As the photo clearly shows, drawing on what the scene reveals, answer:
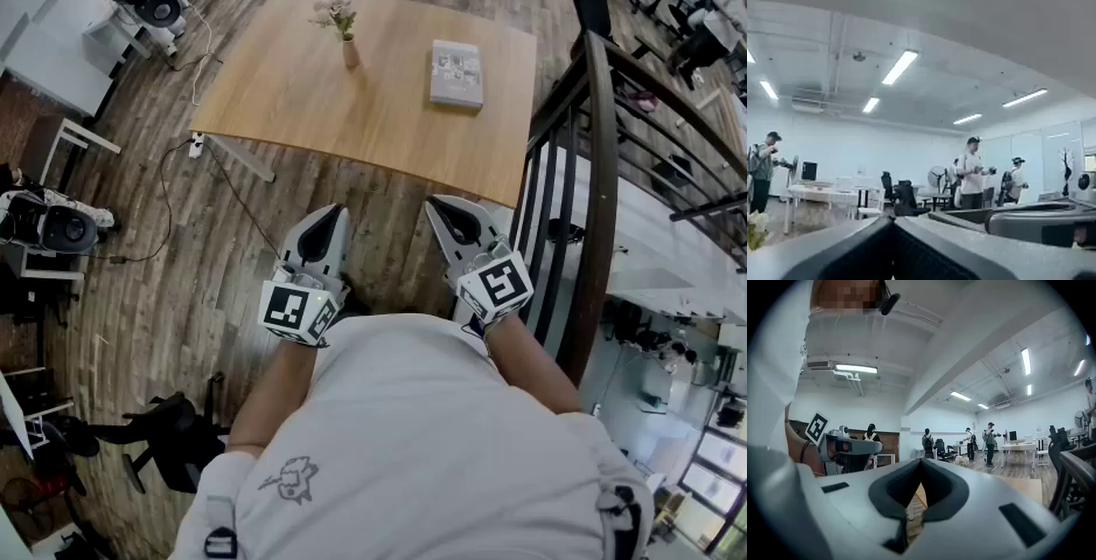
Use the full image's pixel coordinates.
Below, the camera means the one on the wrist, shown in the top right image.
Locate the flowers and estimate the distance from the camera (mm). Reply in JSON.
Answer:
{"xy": [748, 233], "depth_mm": 509}

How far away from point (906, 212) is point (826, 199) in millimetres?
1893

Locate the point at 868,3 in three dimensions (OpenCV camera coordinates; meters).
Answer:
(-0.283, -0.780, 0.995)

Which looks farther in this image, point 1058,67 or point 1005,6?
point 1058,67

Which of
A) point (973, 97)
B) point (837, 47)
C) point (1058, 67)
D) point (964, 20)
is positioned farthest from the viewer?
point (973, 97)

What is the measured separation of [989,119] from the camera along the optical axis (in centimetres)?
645.1

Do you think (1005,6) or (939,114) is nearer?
(1005,6)

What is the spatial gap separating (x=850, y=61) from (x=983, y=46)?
11.055ft

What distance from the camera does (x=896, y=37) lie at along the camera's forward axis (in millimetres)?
3348

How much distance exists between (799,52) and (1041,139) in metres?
6.022

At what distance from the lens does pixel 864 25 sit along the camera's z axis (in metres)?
2.936

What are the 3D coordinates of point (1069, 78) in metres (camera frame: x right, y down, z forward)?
(1.583, -0.609, 1.934)

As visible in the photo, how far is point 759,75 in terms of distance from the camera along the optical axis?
4047 millimetres

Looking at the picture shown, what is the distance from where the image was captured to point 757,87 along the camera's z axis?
4548mm

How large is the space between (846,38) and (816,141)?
317.3cm

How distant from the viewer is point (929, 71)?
15.206ft

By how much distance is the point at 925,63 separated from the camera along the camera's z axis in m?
4.237

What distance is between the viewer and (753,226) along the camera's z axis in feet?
1.679
